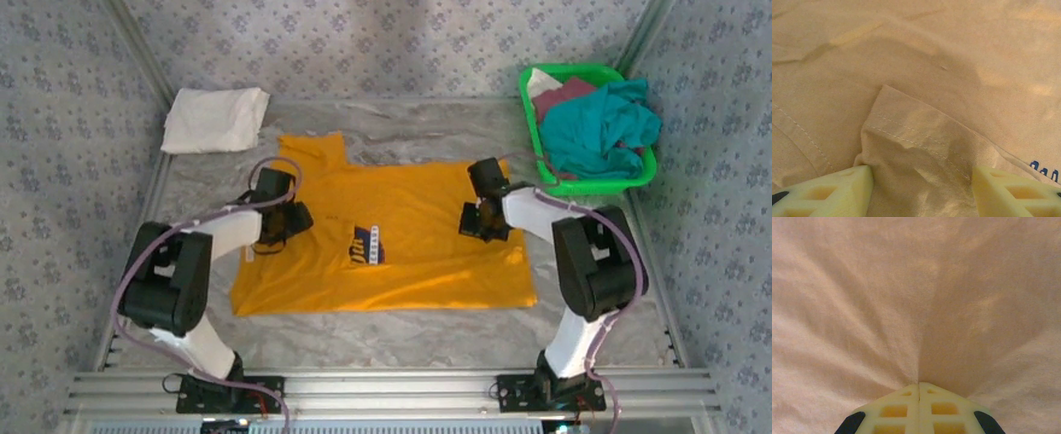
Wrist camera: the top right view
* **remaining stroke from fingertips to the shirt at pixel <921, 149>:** 0.6 centimeters.
